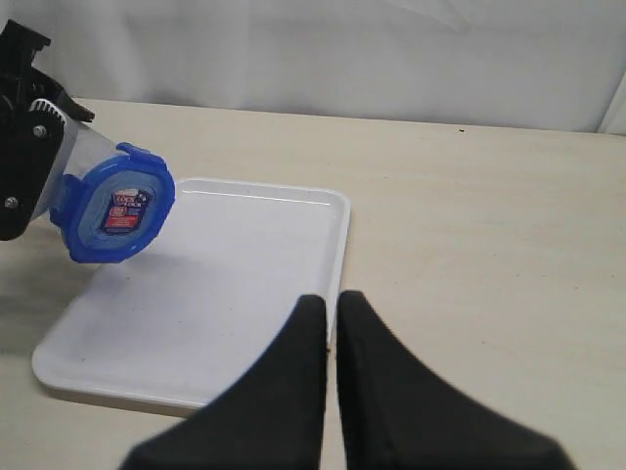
### depth of point (581, 247)
Give it in meters. Round it. Format: JSON
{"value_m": 0.45}

### Which is the far one, point (380, 379) or point (84, 370)? Format: JSON
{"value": "point (84, 370)"}

### Which is nearest the camera out of point (410, 215) and point (372, 361)? Format: JSON
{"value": "point (372, 361)"}

### Estimate the distance from the camera to point (44, 172). Give it in meters. Round it. Format: JSON
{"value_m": 0.26}

### what is distance between point (380, 379) and point (581, 247)
Give it in meters. Round it. Format: JSON
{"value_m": 0.44}

### Depth estimate for point (385, 299), please. Give it in meters. Round it. Format: JSON
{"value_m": 0.39}

